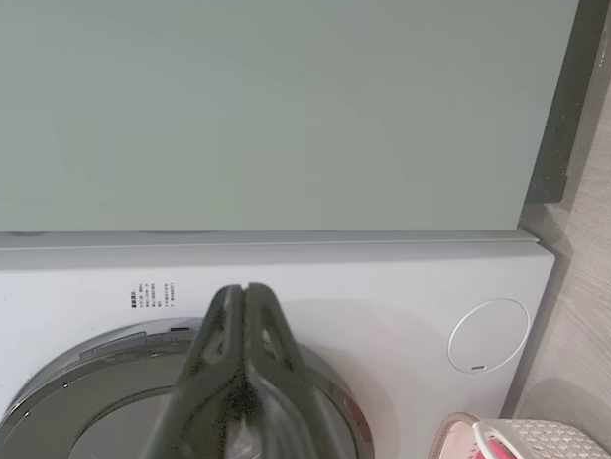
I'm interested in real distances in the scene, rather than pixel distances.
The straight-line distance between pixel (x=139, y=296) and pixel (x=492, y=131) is 42.8 centimeters.
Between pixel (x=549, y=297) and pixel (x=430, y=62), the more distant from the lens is pixel (x=549, y=297).
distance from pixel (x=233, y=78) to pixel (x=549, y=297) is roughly 51.3 centimeters
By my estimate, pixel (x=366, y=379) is 63.4 centimeters from the camera.
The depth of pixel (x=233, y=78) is 47.6 centimeters.
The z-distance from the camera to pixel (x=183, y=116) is 47.4 centimeters.
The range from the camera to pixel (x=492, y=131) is 56.7 centimeters.
